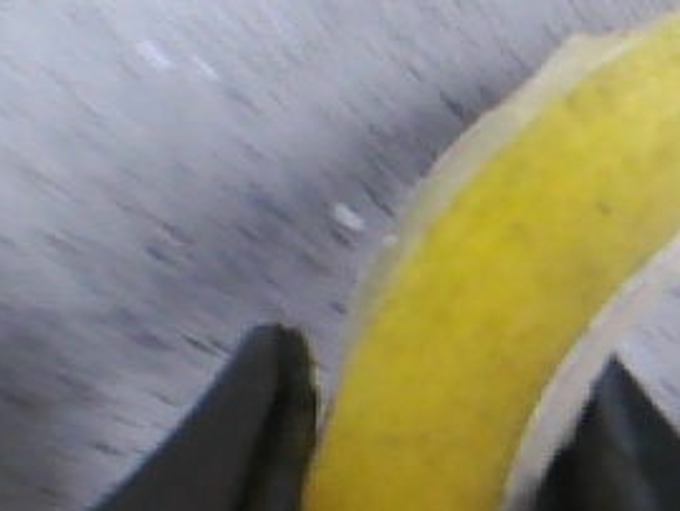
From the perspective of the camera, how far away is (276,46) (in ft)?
0.841

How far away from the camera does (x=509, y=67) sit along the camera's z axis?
254 mm

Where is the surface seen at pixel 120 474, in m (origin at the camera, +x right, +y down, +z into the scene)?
(-0.042, 0.041, 0.247)

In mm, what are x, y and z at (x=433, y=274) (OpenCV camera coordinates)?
(7, 1, 94)

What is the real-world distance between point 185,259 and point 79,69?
45 mm

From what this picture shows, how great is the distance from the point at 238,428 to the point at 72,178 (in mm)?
169

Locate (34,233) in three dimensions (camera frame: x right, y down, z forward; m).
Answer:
(-0.060, -0.005, 0.253)

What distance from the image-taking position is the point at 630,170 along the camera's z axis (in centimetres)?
9.1

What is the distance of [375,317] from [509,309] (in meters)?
0.010

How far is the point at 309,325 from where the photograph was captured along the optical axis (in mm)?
249

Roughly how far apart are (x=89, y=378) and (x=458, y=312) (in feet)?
0.547

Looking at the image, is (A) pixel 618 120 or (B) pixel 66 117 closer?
(A) pixel 618 120

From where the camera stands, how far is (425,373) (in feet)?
0.313

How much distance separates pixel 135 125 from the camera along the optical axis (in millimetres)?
255

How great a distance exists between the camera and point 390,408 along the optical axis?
0.316 feet

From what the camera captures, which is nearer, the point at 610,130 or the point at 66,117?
the point at 610,130

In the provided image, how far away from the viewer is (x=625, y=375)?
0.100 metres

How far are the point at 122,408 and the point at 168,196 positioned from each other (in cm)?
4.2

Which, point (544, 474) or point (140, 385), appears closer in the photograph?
point (544, 474)

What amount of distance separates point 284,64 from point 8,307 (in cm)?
7.2

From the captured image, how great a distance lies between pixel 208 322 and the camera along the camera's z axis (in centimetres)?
25.0
